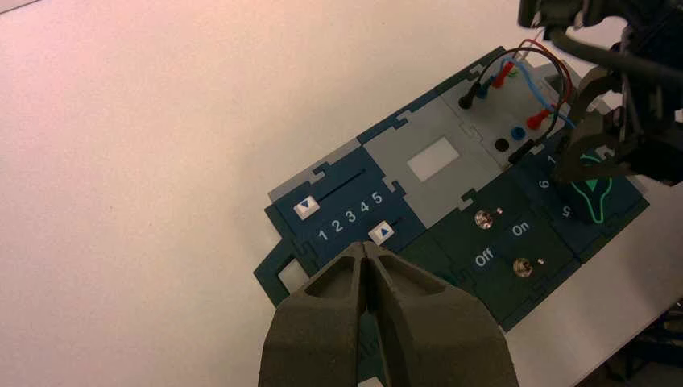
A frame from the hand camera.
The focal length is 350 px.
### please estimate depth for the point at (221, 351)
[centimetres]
~36.0 centimetres

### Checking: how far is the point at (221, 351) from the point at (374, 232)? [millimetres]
~208 millimetres

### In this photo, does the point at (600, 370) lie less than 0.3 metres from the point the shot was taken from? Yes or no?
No

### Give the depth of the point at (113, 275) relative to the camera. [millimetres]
~372 millimetres

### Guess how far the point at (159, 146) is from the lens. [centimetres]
~41.1 centimetres

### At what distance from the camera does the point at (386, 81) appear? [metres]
~0.453 metres

